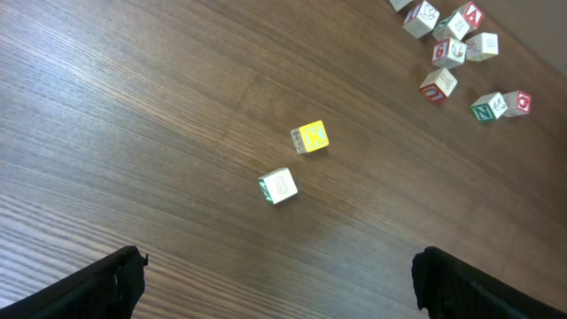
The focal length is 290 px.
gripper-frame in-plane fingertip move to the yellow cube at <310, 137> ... 30 millimetres right, then 47 millimetres down
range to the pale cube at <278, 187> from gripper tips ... 211 millimetres
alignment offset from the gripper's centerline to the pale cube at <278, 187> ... 5 millimetres left, then 89 millimetres down
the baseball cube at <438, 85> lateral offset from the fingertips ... 205 millimetres right
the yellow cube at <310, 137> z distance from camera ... 322 millimetres
